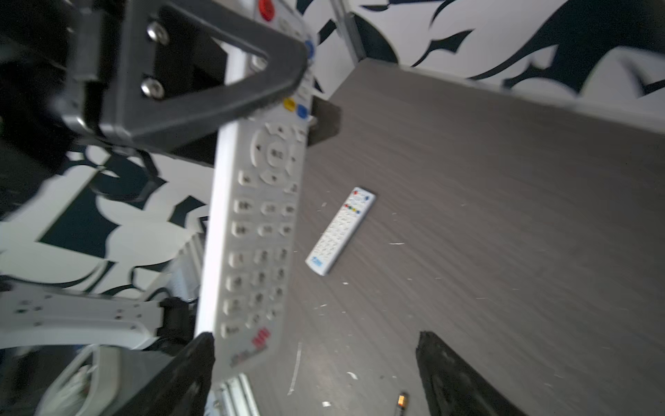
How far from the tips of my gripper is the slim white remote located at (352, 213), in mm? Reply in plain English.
The Euclidean distance from the gripper fingertips to the slim white remote located at (352, 213) is 388 mm.
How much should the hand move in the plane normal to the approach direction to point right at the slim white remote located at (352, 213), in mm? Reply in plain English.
The alignment correction needed for the slim white remote located at (352, 213) in the tool frame is 74 mm to the right and 129 mm down.
